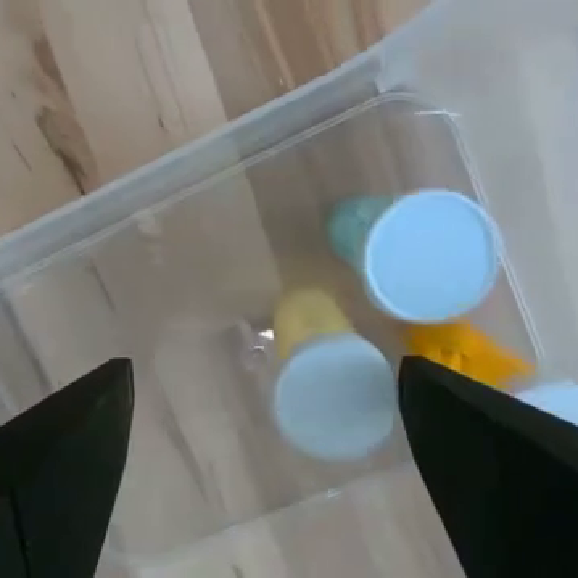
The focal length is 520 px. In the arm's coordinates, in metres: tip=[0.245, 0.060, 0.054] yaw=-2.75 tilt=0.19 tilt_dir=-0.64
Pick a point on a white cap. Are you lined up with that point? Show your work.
White cap: at (335, 379)
Spot straight below the gripper: (273, 376)
Gap right in the image ≈ 0.013 m
Gap up in the image ≈ -0.001 m
Image right, in the arm's axes = (cos(yaw), sin(yaw)) = (cos(-2.75), sin(-2.75)) = (-0.924, -0.382)
Image up, in the arm's axes = (-sin(yaw), cos(yaw)) = (0.382, -0.924)
Move = gap right * image right + gap up * image up = 0.013 * (-0.924, -0.382) + (-0.001) * (0.382, -0.924) = (-0.012, -0.004) m
Goal = tip + move = (0.245, 0.060) + (-0.012, -0.004) = (0.233, 0.056) m
Distance to move = sqrt((-0.012)^2 + (-0.004)^2) = 0.013 m
Lined up (within 0.02 m)? 0.013 < 0.02, so yes
